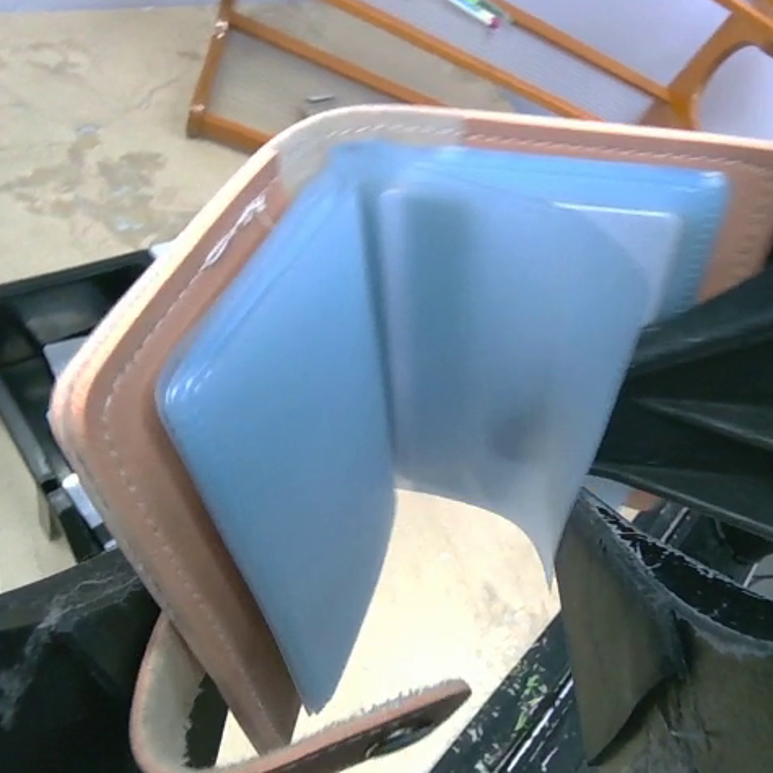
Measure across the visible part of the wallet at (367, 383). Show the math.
Real size ~ 11.2 cm
Endpoints: (131, 729), (548, 119)
Apparent size = sqrt((548 - 131)**2 + (729 - 119)**2) = 739 px
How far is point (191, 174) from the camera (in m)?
0.56
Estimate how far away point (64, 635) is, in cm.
6.6
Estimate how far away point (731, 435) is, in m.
0.12
